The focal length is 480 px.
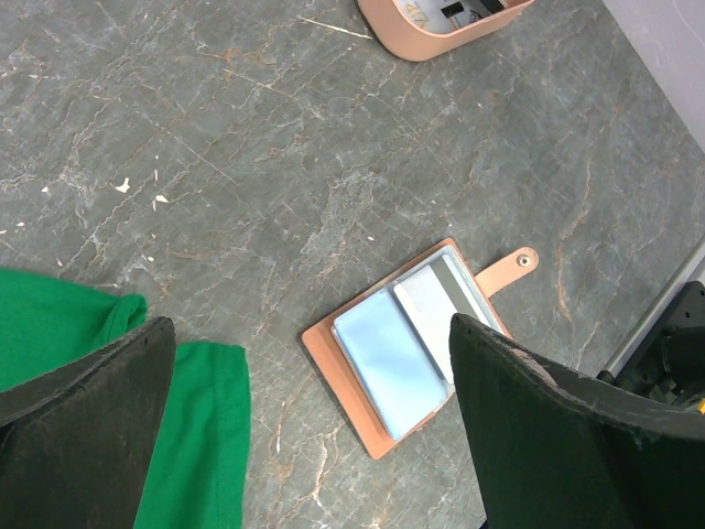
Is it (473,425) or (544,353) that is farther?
(544,353)

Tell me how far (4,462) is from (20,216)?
0.872 feet

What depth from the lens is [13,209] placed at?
0.27 meters

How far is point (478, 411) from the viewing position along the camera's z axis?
0.12 m

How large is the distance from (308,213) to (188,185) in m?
0.09

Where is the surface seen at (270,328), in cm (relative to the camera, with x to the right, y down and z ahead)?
(-5.7, 4.5, 32.7)

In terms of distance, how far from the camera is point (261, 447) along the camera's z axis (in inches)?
12.07

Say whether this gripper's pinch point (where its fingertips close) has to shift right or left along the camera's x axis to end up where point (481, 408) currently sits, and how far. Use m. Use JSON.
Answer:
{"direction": "right", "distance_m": 0.046}

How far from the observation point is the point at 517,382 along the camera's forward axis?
10.0 cm

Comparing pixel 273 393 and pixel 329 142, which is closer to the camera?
pixel 273 393

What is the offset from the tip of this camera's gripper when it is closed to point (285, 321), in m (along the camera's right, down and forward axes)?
(-0.034, 0.021, 0.184)

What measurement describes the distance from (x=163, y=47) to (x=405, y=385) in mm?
302

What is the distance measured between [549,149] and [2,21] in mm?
473

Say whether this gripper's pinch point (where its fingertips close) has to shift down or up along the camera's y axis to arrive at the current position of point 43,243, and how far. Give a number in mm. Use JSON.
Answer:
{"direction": "up", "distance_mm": 32}

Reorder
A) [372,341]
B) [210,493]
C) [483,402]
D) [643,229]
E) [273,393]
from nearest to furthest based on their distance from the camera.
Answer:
1. [483,402]
2. [210,493]
3. [273,393]
4. [372,341]
5. [643,229]

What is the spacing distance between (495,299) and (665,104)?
0.39 meters

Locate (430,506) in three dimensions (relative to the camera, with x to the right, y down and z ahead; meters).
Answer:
(0.056, 0.176, 0.349)

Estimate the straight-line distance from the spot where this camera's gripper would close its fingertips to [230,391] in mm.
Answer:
173

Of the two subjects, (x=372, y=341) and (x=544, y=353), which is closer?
(x=372, y=341)

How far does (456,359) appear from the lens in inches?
5.56

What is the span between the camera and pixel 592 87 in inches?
21.63

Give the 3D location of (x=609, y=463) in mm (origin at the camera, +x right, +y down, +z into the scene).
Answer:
(37, 29, 71)

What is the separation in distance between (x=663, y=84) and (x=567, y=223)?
284 millimetres

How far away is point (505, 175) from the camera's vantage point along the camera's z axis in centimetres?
45.8

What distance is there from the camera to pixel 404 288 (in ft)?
1.19

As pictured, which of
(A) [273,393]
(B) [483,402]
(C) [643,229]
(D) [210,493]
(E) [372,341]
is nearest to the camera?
(B) [483,402]

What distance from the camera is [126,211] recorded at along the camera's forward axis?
301 mm
